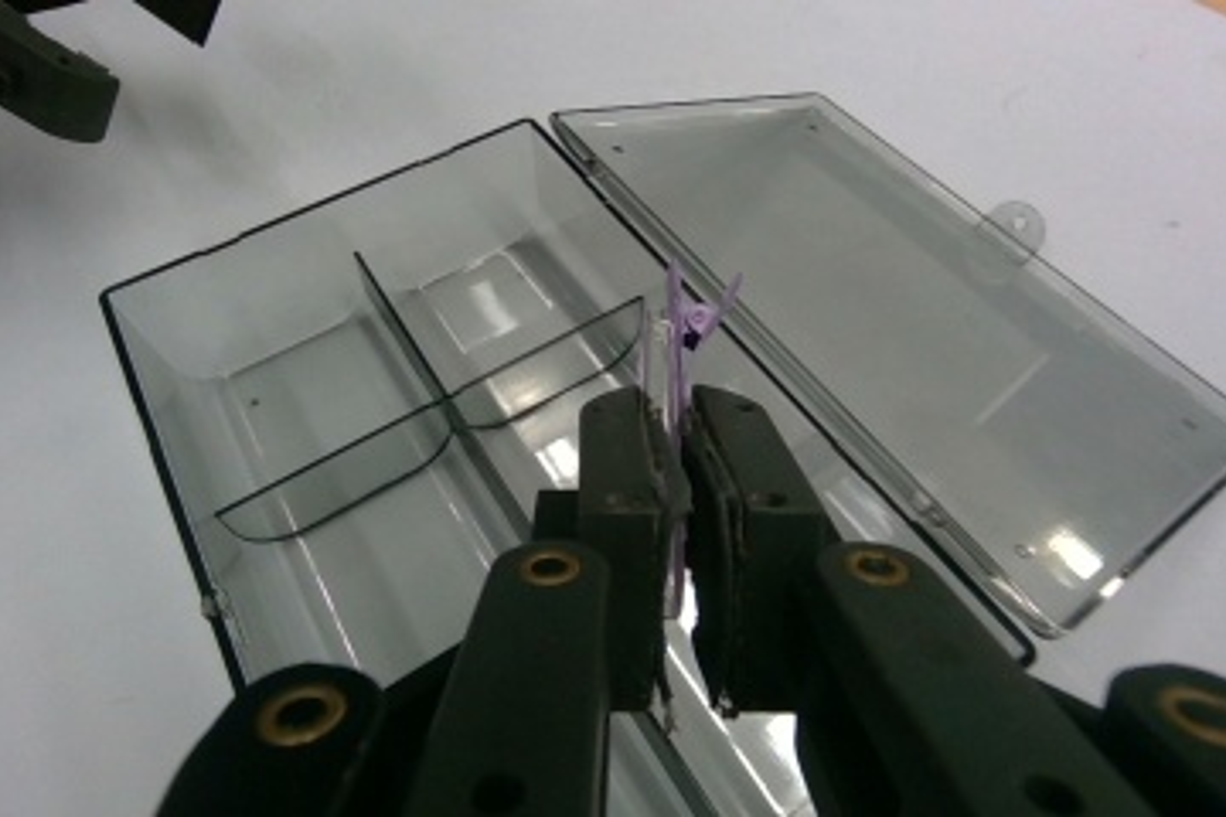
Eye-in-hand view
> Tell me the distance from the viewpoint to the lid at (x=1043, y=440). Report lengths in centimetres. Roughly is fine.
About 20 centimetres.
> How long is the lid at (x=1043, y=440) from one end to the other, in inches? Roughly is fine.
About 8 inches.
